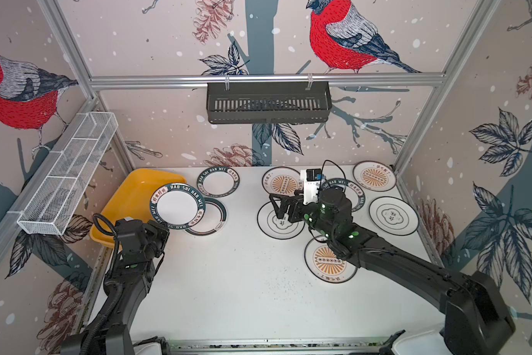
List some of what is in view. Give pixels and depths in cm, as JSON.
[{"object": "white wire basket", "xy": [53, 206], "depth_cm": 71.6}, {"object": "horizontal aluminium frame bar", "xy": [97, 82], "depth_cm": 94.2}, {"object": "aluminium frame post", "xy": [69, 41], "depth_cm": 82.7}, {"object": "black hanging basket", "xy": [270, 102], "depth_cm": 107.0}, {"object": "orange sunburst plate corner", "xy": [373, 176], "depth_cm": 118.9}]
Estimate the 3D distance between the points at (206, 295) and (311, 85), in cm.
76.2
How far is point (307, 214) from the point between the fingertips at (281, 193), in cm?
12.7
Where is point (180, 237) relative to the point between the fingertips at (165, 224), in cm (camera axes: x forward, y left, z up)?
13.6, -1.2, -6.4
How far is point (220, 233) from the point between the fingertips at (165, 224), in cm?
21.4
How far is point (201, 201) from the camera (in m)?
0.957
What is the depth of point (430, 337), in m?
0.530
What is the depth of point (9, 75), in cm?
66.4
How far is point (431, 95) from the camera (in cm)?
99.2
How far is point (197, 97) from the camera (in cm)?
101.8
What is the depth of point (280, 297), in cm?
87.5
